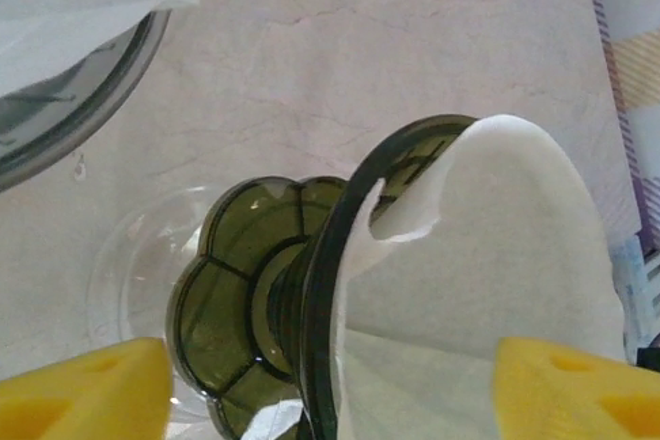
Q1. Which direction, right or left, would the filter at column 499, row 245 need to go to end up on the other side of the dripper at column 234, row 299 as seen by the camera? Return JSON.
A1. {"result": "left"}

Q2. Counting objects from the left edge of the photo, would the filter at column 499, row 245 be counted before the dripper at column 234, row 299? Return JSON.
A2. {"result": "no"}

